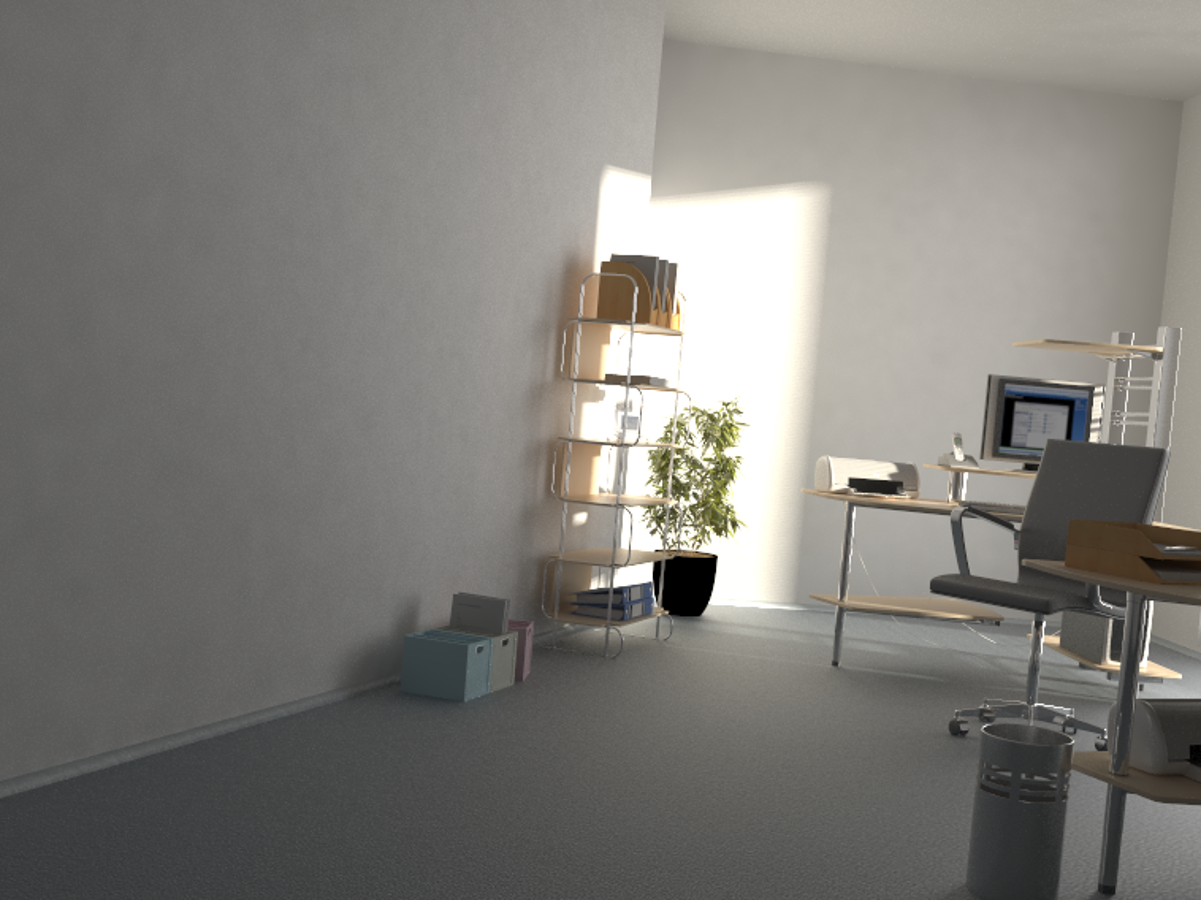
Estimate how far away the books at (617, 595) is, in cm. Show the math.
Opposite edges: (575, 600), (653, 591)
Actual span ≈ 33.9 cm
Span in pixels = √((653 - 575)² + (600 - 591)²) = 79 px
Focal length ≈ 1410 px
Distance from the camera = focal length · actual span / span in pixels = 1410 · 33.9 / 79 = 605.1 cm
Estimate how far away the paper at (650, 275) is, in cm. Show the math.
Opposite edges: (613, 254), (658, 306)
Actual span ≈ 29.5 cm
Span in pixels = √((658 - 613)² + (306 - 254)²) = 69 px
Distance from the camera = focal length · actual span / span in pixels = 1410 · 29.5 / 69 = 602.8 cm
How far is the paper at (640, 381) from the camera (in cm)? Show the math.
Opposite edges: (603, 378), (669, 382)
Actual span ≈ 28.7 cm
Span in pixels = √((669 - 603)² + (382 - 378)²) = 66 px
Distance from the camera = focal length · actual span / span in pixels = 1410 · 28.7 / 66 = 613.1 cm
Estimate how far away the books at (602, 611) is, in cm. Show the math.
Opposite edges: (570, 613), (654, 606)
Actual span ≈ 36.7 cm
Span in pixels = √((654 - 570)² + (613 - 606)²) = 84 px
Distance from the camera = focal length · actual span / span in pixels = 1410 · 36.7 / 84 = 616.0 cm
